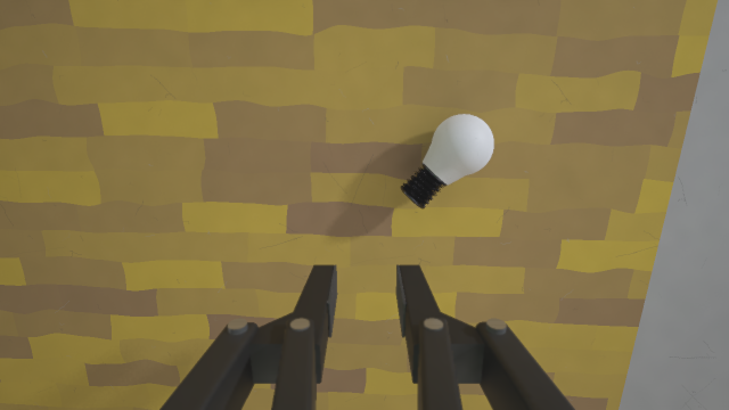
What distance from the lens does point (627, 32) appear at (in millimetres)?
154

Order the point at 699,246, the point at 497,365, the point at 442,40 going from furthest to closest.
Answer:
1. the point at 699,246
2. the point at 442,40
3. the point at 497,365

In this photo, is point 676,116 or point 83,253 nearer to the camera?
point 676,116

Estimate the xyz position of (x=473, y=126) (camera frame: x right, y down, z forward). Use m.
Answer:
(0.040, -0.029, 0.145)

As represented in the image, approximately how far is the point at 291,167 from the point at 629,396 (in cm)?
20.8

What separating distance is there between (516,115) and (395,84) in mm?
52

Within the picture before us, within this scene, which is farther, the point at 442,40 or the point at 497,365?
the point at 442,40

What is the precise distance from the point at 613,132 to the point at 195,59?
0.176 meters

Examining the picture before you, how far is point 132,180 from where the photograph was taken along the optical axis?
0.176 metres

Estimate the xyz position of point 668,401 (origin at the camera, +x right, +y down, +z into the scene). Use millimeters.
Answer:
(158, 102, 205)

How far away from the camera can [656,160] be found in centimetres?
16.8

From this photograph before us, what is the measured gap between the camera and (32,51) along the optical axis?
161 mm

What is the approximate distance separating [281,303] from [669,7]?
0.204m

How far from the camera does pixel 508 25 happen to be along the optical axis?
0.155 m

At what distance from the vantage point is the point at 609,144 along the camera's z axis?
167 mm

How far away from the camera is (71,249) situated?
7.32 inches

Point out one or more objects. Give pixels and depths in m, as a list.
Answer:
- bulb (450, 157): 0.148 m

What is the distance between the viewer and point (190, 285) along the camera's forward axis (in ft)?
0.623
